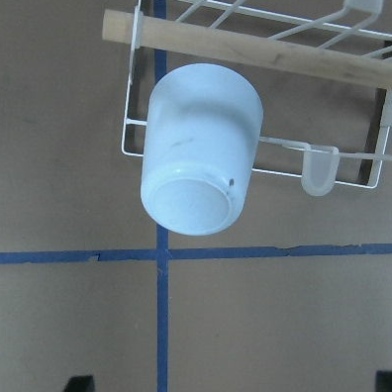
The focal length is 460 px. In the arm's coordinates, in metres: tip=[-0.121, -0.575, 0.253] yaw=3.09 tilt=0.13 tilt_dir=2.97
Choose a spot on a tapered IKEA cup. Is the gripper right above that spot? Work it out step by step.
Tapered IKEA cup: at (199, 150)
Where the gripper would land: (176, 252)
Offset right in the picture ≈ 0.002 m
Offset up in the picture ≈ 0.086 m
Picture right, in the arm's axes = (cos(yaw), sin(yaw)) = (cos(3.09), sin(3.09)) = (-0.999, 0.052)
Picture up, in the arm's axes = (-sin(yaw), cos(yaw)) = (-0.052, -0.999)
Move = offset right × picture right + offset up × picture up = 0.002 × (-0.999, 0.052) + 0.086 × (-0.052, -0.999) = (-0.006, -0.086) m
Target = tip + move = (-0.121, -0.575) + (-0.006, -0.086) = (-0.127, -0.661) m
Distance to move = √((-0.006)² + (-0.086)²) = 0.086 m
Lined up (within 0.02 m)? 0.086 ≥ 0.02, so no
